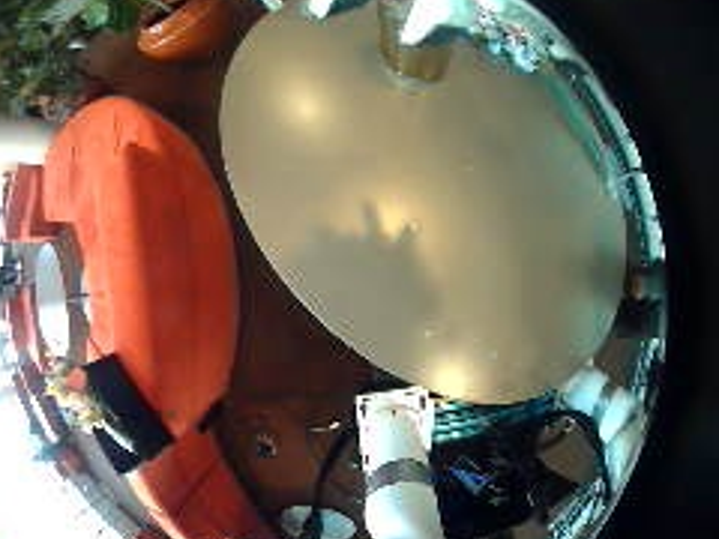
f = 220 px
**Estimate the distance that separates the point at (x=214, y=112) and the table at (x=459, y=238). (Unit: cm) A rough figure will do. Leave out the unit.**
152

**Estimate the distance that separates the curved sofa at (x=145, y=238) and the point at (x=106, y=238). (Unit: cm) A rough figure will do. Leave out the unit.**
16

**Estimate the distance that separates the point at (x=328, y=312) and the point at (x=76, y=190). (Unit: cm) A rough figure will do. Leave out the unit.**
167

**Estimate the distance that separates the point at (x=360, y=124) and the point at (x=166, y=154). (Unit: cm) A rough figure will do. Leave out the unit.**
83

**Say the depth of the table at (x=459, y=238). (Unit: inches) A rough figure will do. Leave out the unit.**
12

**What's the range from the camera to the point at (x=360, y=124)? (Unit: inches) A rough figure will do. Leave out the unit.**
12

